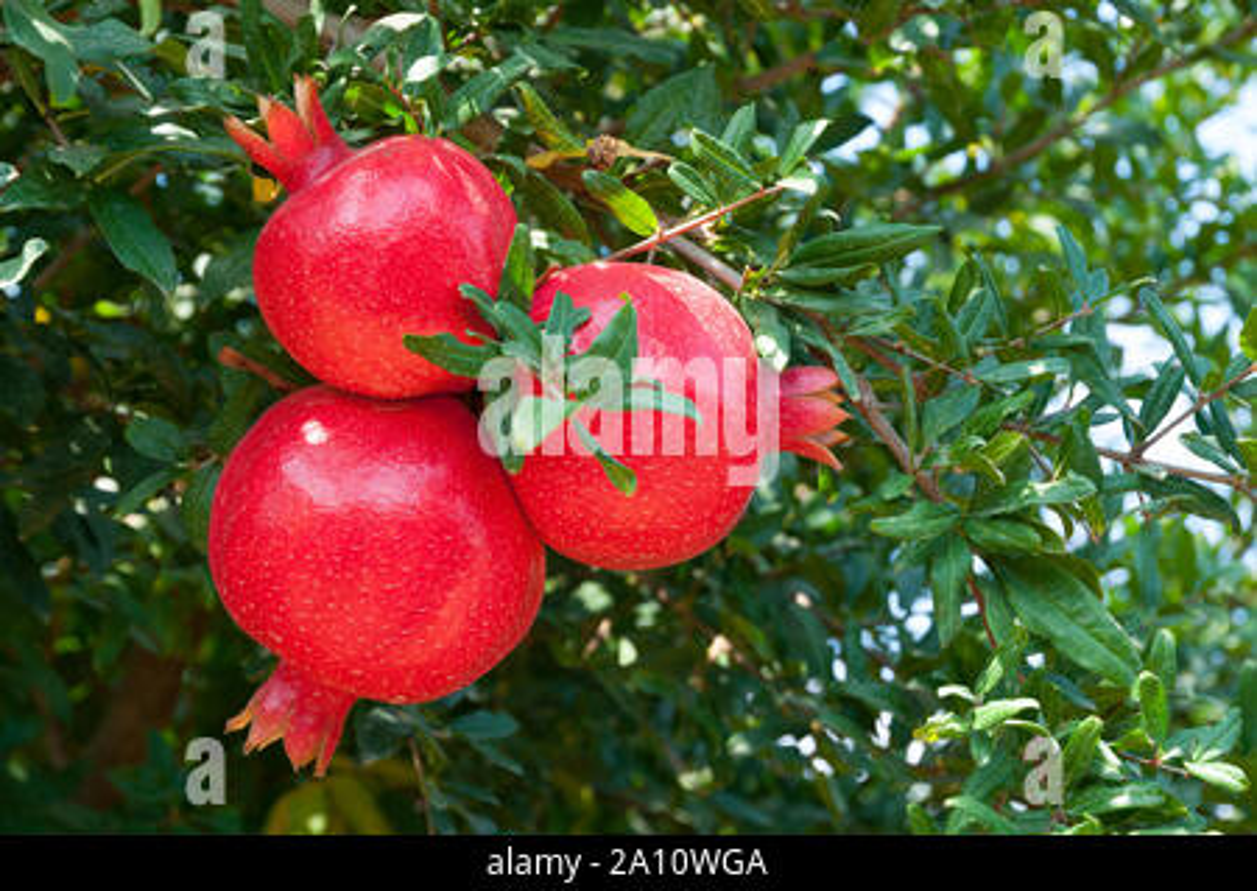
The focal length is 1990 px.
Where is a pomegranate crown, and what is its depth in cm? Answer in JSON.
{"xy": [291, 138], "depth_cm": 53.7}
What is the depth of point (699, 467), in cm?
52.2
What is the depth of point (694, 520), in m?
0.53
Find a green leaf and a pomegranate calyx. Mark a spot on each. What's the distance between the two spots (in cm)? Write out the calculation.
Green leaf: pixel (1068, 615), depth ≈ 56.5 cm
Pomegranate calyx: pixel (294, 719), depth ≈ 56.6 cm
Gap across the image ≈ 22.1 cm
Depth gap = 56.6 − 56.5 = 0.1 cm
Straight-line distance = √(gap across the image² + depth gap²) = √(22.1² + 0.1²) = 22.1 cm
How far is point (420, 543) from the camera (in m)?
0.52
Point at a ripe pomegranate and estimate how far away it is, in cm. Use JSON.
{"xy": [367, 560], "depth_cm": 51.5}
